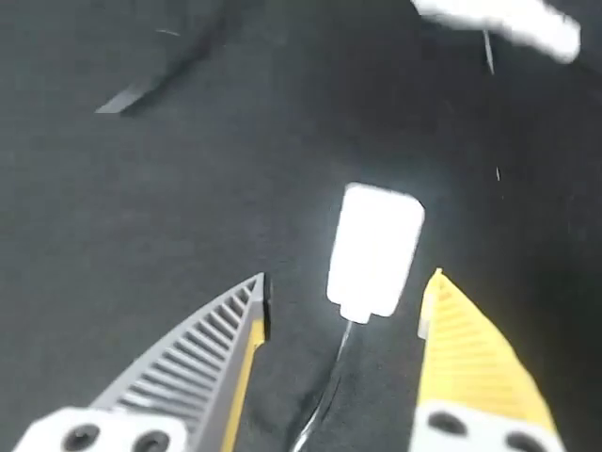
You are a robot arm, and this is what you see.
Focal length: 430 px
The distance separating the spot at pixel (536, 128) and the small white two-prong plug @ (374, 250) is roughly 8.5 cm.
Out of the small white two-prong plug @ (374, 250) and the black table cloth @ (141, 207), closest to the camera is the small white two-prong plug.
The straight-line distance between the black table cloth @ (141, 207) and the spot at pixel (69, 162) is 4.0 cm.
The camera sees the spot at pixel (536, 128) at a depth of 17.5 cm.
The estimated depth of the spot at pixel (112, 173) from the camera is 20.0 cm.
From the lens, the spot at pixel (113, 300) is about 20.9 cm away.
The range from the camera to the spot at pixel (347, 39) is 17.8 cm.
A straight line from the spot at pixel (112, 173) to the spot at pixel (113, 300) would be 6.2 cm long.
